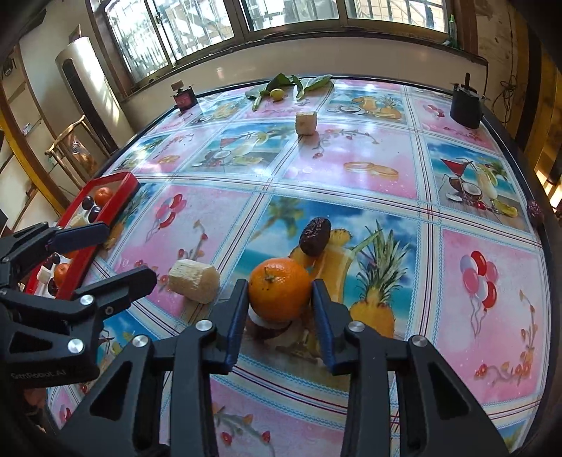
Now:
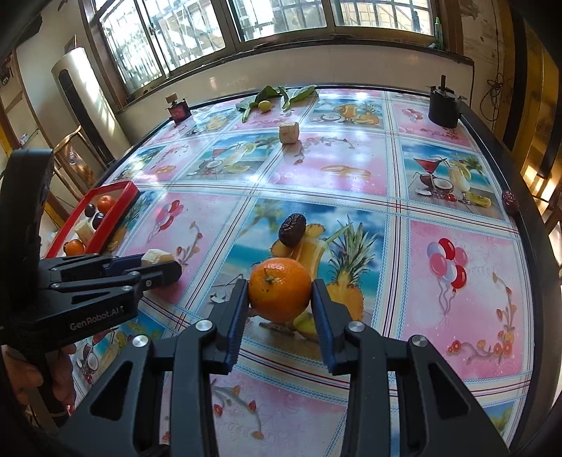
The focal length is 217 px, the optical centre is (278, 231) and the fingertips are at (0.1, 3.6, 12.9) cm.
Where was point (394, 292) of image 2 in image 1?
[427, 312]
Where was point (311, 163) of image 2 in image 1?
[331, 158]
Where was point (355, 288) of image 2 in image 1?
[386, 307]
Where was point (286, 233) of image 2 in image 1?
[309, 241]
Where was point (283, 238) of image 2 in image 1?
[305, 246]
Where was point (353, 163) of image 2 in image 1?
[378, 161]
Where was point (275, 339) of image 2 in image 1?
[294, 366]
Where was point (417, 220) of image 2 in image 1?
[449, 229]
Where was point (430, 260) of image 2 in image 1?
[463, 276]
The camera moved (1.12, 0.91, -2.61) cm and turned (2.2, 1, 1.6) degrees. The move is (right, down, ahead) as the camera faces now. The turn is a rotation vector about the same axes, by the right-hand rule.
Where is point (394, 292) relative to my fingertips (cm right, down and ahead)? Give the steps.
Match in image 1: (427, 312)
Lens distortion: too large to triangulate
Depth by eye ≈ 12.7 cm
Right of the camera ≈ 7.9 cm
Down from the camera ≈ 4.1 cm
Offset = (right, down, depth) - fingertips = (7.9, 4.1, 12.7) - (0.1, 3.6, 12.9) = (7.8, 0.5, -0.2) cm
If I closed now, would that point be between the fingertips? no
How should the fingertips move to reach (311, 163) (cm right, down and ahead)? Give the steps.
Match in image 1: (331, 158)
Lens distortion: too large to triangulate
Depth by eye ≈ 23.4 cm
Right of the camera ≈ 3.7 cm
Down from the camera ≈ -7.7 cm
Offset = (right, down, depth) - fingertips = (3.7, -7.7, 23.4) - (0.1, 3.6, 12.9) = (3.6, -11.3, 10.5) cm
If I closed now, would that point be between the fingertips? no
